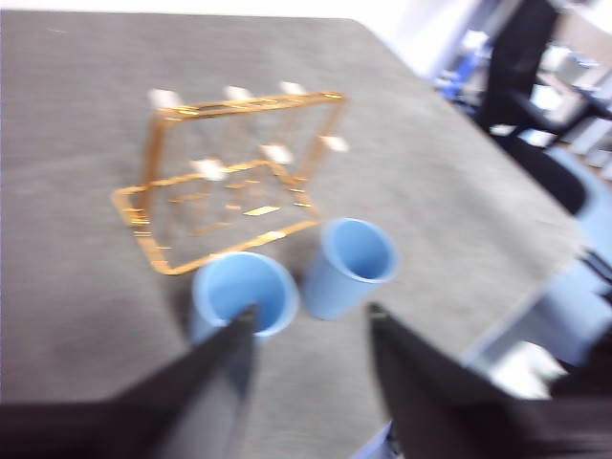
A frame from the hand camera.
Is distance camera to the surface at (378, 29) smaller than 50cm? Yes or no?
no

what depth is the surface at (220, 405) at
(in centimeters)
roughly 9.5cm

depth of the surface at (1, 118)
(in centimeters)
roughly 50.7cm

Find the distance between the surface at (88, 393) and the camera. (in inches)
roughly 14.6in

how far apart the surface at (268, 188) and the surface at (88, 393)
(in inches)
roughly 13.1in

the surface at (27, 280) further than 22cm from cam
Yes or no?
yes

